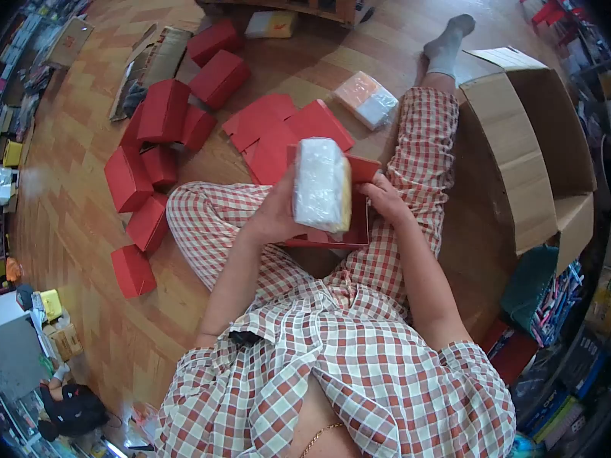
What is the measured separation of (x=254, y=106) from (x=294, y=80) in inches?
5.03

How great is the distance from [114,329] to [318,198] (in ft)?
3.388

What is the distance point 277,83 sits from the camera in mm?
540

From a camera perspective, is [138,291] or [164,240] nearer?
[138,291]

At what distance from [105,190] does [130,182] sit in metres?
0.364

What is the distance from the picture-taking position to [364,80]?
48.3 cm

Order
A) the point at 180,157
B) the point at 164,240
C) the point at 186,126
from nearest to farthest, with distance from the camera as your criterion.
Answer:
the point at 186,126
the point at 180,157
the point at 164,240

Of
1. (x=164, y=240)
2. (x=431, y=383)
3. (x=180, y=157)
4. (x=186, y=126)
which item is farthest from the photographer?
(x=164, y=240)

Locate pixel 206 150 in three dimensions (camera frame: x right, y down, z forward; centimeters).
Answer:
(-26.9, -21.6, 57.5)

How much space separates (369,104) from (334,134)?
0.115m

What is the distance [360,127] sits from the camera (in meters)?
0.546

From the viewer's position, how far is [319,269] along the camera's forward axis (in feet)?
1.994

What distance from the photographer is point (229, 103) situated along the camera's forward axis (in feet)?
1.829

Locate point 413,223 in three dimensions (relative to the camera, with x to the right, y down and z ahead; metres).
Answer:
(0.186, -0.011, 0.376)

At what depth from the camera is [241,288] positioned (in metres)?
0.324

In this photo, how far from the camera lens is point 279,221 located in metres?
0.293

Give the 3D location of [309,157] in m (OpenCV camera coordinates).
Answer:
(0.005, -0.077, 0.246)

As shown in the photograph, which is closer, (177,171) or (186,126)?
(186,126)

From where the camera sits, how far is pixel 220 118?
0.565 m

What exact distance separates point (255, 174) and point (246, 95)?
232 millimetres

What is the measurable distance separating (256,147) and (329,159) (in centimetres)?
36.1

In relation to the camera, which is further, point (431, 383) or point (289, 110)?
point (289, 110)

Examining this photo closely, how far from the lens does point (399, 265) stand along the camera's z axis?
0.417 meters
